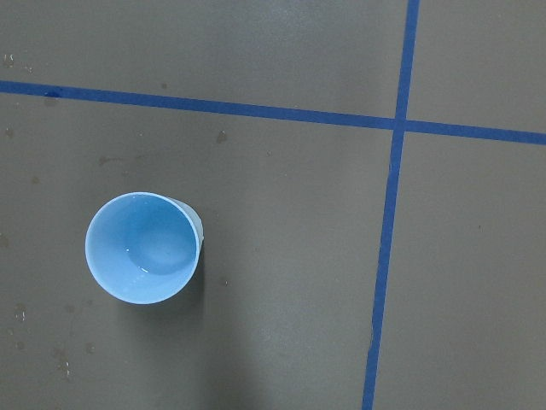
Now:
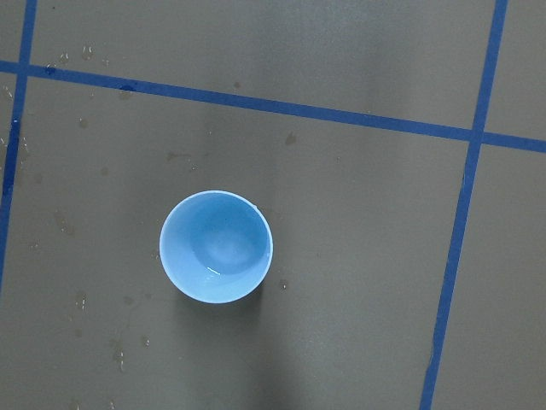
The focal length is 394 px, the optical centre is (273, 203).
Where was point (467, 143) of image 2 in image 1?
[391, 131]
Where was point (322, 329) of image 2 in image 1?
[265, 321]
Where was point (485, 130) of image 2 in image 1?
[408, 118]
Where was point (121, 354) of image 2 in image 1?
[66, 363]
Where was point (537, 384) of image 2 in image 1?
[472, 357]
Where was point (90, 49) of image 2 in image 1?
[11, 57]
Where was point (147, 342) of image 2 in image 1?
[91, 349]
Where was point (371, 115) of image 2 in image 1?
[298, 110]
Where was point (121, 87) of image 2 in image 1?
[46, 94]
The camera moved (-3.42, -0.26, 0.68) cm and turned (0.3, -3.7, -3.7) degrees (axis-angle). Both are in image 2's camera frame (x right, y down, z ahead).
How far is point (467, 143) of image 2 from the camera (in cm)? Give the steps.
Same point in image 1: (391, 131)
Lens distortion: small
Corrected for the turn = (391, 131) rotated by (-0.3, 3.7, 3.7) degrees = (424, 140)
Disparity in x = 424 - 467 = -43 px
Pixels from centre = 424 - 273 = 151 px
Depth = (focal length · move right - pixels from centre · move ahead) / disparity = (394 · (-3.42) - 151 · 0.68) / (-43) = (-1347.48 - 102.68) / (-43) = -1450.16 / (-43) = 33.7 cm
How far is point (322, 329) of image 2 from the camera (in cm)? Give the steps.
Same point in image 1: (265, 321)
Lens distortion: small
Corrected for the turn = (265, 321) rotated by (-0.3, 3.7, 3.7) degrees = (283, 323)
Disparity in x = 283 - 322 = -39 px
Pixels from centre = 283 - 273 = 10 px
Depth = (focal length · move right - pixels from centre · move ahead) / disparity = (394 · (-3.42) - 10 · 0.68) / (-39) = (-1347.48 - 6.8) / (-39) = -1354.28 / (-39) = 34.7 cm
